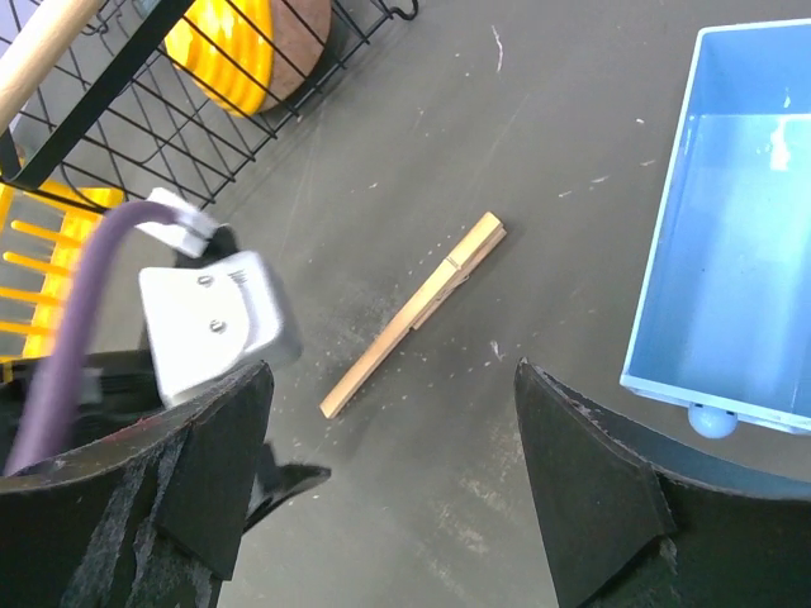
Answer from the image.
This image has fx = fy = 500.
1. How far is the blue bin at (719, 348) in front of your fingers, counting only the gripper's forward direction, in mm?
65 millimetres
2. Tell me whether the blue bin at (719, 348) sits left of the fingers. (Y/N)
N
